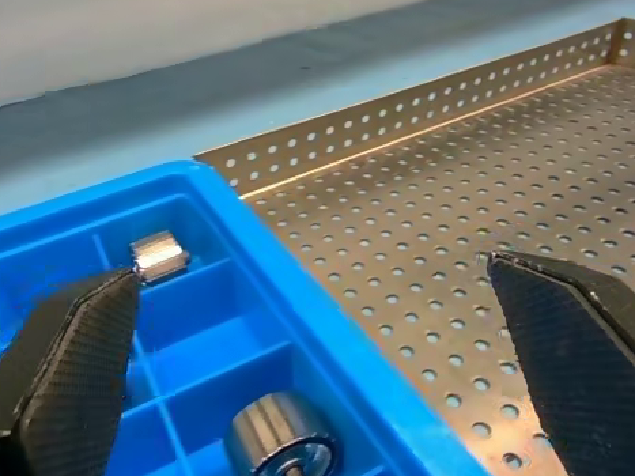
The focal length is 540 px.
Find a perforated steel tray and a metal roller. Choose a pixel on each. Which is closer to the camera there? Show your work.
Perforated steel tray: at (551, 148), depth: about 37.5 cm
Metal roller: at (282, 452), depth: about 16.2 cm
Compare the depths: 16.2 < 37.5
Closer to the camera: metal roller
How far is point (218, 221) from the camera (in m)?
0.240
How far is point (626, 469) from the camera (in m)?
0.067
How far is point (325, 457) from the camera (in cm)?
17.2
